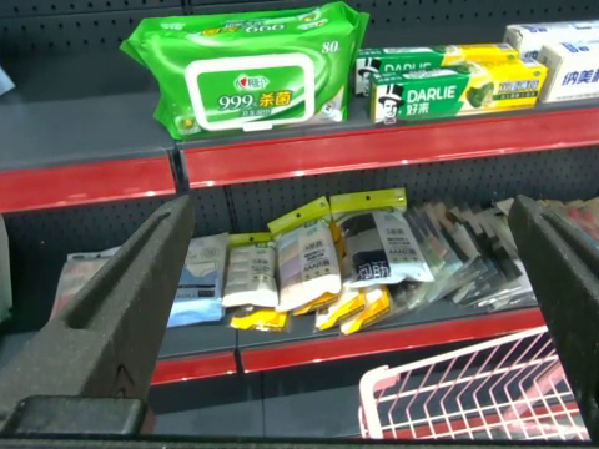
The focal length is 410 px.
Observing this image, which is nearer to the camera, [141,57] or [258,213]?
[141,57]

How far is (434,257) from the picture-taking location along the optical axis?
803 millimetres

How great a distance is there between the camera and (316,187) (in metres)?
0.87

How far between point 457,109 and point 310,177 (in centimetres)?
44.3

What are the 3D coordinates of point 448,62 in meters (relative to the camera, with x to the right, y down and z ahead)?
(0.168, -0.182, 0.454)

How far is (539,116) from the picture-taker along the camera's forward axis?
1.478ft

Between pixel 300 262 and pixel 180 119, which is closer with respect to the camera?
pixel 180 119

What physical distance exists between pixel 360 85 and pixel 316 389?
83.7 centimetres

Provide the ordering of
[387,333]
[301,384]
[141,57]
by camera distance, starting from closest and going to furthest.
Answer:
[141,57], [387,333], [301,384]

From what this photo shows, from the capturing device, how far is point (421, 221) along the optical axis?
872 millimetres

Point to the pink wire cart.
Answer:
[482, 399]

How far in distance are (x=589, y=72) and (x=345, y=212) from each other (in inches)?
19.04

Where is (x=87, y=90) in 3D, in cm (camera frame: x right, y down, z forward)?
(-26.9, -17.1, 53.2)

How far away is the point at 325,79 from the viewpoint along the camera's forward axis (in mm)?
388

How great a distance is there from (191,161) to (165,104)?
59 mm

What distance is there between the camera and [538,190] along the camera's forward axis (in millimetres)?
972

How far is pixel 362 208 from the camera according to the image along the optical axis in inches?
33.70

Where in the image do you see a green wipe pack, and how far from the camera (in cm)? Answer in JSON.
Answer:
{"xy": [247, 71], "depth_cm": 37.1}

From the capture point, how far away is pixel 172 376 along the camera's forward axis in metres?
0.71
